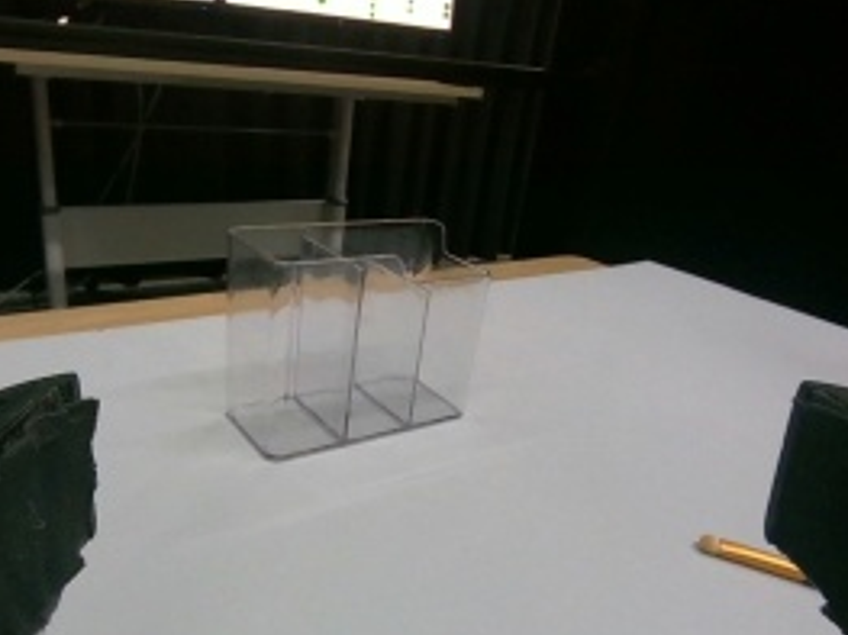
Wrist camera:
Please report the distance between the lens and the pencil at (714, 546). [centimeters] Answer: 31.4 centimeters.
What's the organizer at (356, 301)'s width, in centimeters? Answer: 13.2 centimeters.
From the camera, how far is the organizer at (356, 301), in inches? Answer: 13.0 inches.
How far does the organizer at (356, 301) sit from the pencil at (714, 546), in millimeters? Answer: 197 millimeters.
